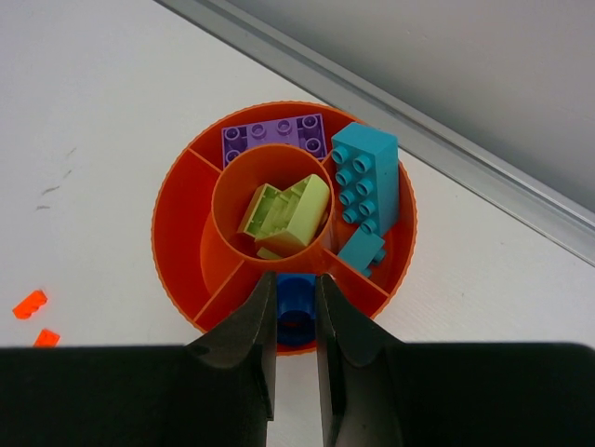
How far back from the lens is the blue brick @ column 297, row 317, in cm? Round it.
From where the picture was taken, the blue brick @ column 297, row 317 is about 14 cm away.

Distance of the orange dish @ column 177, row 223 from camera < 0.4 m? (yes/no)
Yes

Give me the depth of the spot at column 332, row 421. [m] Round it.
Measured from the camera, the spot at column 332, row 421 is 0.08 m away.

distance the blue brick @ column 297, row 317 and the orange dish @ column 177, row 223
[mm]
The direct distance between the blue brick @ column 297, row 317 and the orange dish @ column 177, row 223 works out to 128 mm.

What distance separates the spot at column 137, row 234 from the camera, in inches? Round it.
The spot at column 137, row 234 lies at roughly 12 in from the camera.

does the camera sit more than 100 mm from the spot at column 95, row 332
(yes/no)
Yes

